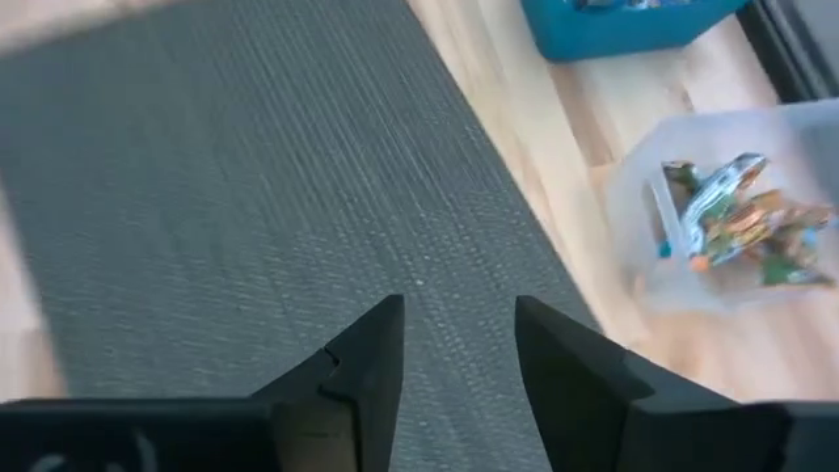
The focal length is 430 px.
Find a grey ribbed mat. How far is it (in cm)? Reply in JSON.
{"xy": [264, 197], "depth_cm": 32.8}
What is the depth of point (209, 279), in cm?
30.7
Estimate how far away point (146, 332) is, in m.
0.29
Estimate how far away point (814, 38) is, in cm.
41.7
